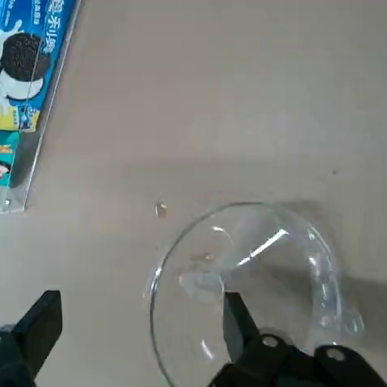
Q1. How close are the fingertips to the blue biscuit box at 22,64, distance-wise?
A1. ~0.282 m

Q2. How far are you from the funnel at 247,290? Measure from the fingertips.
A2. ~0.098 m

